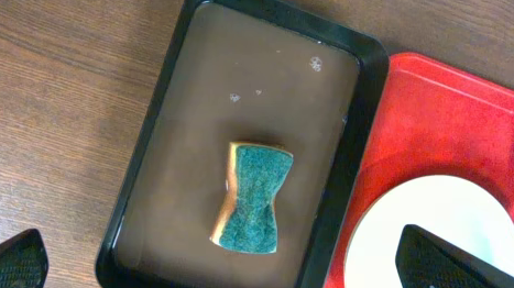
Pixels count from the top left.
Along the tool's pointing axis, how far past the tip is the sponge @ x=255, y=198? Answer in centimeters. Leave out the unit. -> 17.1
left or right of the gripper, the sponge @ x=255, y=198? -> right
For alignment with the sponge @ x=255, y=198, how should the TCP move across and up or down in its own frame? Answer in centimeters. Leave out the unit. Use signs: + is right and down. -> 2.6, 12.0
